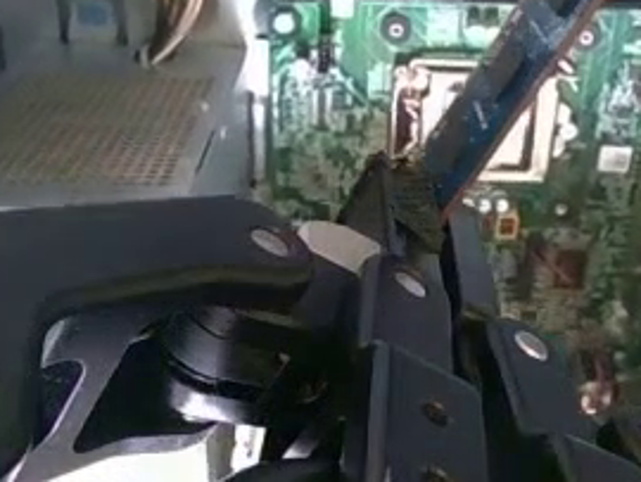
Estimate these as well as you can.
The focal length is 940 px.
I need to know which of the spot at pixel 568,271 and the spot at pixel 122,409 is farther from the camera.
The spot at pixel 568,271.
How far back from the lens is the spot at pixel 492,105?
Roughly 155 millimetres from the viewpoint.
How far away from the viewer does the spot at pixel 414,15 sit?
Close to 365 millimetres.
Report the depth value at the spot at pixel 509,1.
The camera is 354 millimetres from the spot at pixel 509,1.
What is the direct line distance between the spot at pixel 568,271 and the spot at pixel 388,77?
The distance is about 122 millimetres.
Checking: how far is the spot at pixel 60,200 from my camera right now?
Looks like 257 millimetres.
